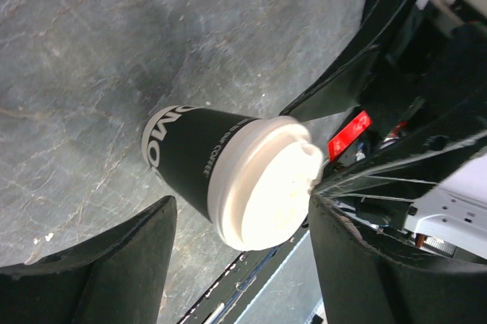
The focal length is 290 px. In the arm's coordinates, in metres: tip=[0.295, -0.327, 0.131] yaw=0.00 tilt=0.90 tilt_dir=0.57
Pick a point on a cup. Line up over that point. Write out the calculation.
Cup: pixel (239, 162)
Going straight down, the gripper lands at: (224, 191)
Error right in the image: about 0.008 m
Error up in the image: about 0.015 m
Image right, in the arm's axes = (cos(yaw), sin(yaw)) = (cos(0.00), sin(0.00)) = (1.000, 0.000)
Image up, in the arm's axes = (-sin(yaw), cos(yaw)) = (0.000, 1.000)
Move = error right * image right + error up * image up = 0.008 * (1.000, 0.000) + 0.015 * (0.000, 1.000) = (0.008, 0.015) m
Target = tip + move = (0.295, -0.327) + (0.008, 0.015) = (0.303, -0.312) m
Length of the move = sqrt(0.008^2 + 0.015^2) = 0.017 m
Already lined up (within 0.02 m)? 0.017 < 0.02, so yes
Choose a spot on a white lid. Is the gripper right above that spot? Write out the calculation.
White lid: pixel (266, 175)
Going straight down, the gripper lands at: (224, 191)
Error right in the image: about 0.016 m
Error up in the image: about 0.009 m
Image right, in the arm's axes = (cos(yaw), sin(yaw)) = (cos(0.00), sin(0.00)) = (1.000, 0.000)
Image up, in the arm's axes = (-sin(yaw), cos(yaw)) = (0.000, 1.000)
Move = error right * image right + error up * image up = 0.016 * (1.000, 0.000) + 0.009 * (0.000, 1.000) = (0.016, 0.009) m
Target = tip + move = (0.295, -0.327) + (0.016, 0.009) = (0.311, -0.318) m
Length of the move = sqrt(0.016^2 + 0.009^2) = 0.018 m
Lined up (within 0.02 m)? 0.018 < 0.02, so yes
